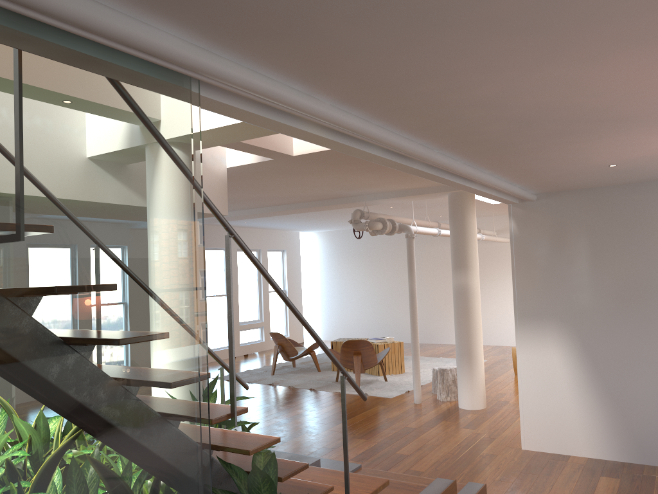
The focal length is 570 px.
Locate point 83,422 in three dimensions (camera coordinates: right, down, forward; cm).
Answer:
(-57, 41, 133)

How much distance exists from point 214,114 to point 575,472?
12.9 feet

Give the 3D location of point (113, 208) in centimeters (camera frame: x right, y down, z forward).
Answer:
(-54, -10, 144)

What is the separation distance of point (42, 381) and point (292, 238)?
42.8 ft

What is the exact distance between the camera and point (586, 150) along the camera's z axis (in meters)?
3.33

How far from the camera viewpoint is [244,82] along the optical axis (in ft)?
5.79

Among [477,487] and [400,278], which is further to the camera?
[400,278]

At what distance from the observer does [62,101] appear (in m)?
1.34

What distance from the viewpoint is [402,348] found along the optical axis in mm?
9422

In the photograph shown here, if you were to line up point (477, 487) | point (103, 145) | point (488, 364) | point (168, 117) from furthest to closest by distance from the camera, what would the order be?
point (488, 364) > point (477, 487) > point (168, 117) > point (103, 145)

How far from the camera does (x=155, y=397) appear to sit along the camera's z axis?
1.52 meters

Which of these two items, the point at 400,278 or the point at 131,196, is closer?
the point at 131,196

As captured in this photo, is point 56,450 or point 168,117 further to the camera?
point 168,117

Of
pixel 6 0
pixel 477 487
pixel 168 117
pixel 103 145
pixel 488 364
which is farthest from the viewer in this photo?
pixel 488 364

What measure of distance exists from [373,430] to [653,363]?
279 cm

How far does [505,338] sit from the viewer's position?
481 inches

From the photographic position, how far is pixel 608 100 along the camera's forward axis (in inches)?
91.9

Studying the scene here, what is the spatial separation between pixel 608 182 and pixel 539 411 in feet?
6.94

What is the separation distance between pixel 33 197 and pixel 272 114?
1.05 meters

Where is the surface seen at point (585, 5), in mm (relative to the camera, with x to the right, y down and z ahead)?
(659, -621, 1467)

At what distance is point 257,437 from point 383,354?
6.41 meters

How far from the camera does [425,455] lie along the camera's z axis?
5.21m

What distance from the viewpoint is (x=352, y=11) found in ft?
4.75
